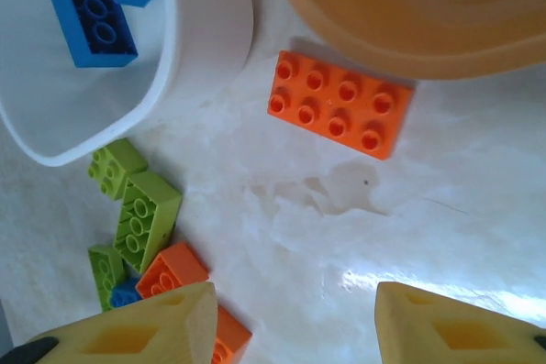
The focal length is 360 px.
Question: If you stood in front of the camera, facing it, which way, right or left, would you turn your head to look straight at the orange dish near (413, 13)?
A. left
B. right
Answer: A.

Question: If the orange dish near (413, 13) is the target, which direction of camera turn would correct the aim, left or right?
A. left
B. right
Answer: B.

